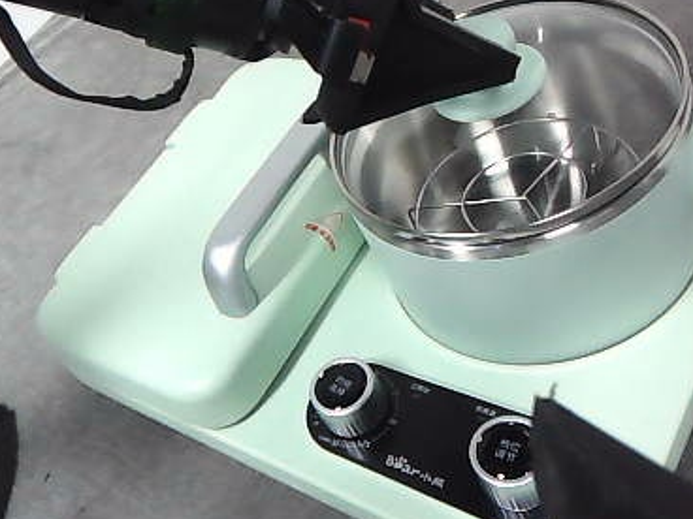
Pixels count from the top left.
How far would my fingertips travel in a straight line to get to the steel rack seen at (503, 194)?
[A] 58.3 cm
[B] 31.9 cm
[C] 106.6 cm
[B]
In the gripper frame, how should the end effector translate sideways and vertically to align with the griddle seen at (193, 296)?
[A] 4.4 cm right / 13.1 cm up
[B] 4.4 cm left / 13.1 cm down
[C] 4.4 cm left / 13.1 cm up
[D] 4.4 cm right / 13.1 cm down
[B]
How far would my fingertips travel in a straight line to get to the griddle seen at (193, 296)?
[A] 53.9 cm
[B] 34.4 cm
[B]
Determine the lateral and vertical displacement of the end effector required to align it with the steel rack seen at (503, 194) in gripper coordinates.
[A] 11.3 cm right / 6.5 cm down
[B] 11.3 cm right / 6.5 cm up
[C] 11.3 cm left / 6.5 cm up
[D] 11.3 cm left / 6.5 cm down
[A]
